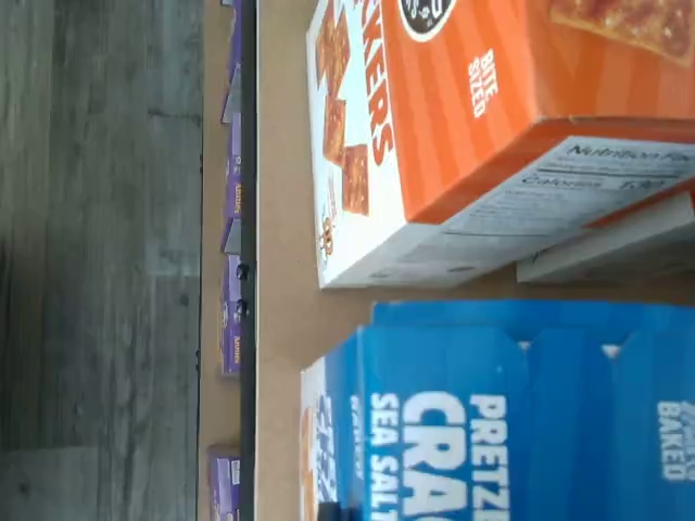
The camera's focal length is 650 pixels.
Pixel [191, 46] is at a depth of 109 centimeters.
Of the tan shelf board at [283, 217] and pixel [125, 467], the one with the larger depth is pixel [125, 467].
The depth of pixel [618, 232] is 28 centimeters.
Measured from the camera, pixel [646, 215] is 26 centimeters away.
